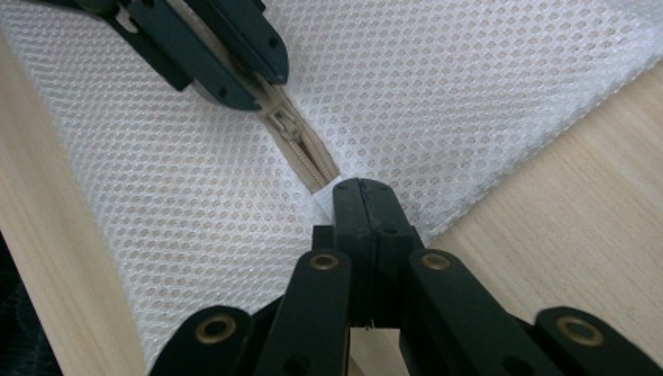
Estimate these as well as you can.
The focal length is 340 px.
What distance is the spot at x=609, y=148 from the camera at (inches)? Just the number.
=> 4.2
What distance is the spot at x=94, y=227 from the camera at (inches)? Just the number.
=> 4.9
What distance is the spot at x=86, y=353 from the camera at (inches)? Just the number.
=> 4.6
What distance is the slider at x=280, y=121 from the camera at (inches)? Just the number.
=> 4.6
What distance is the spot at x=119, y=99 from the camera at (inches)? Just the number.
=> 5.2
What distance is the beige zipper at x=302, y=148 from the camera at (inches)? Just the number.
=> 4.6
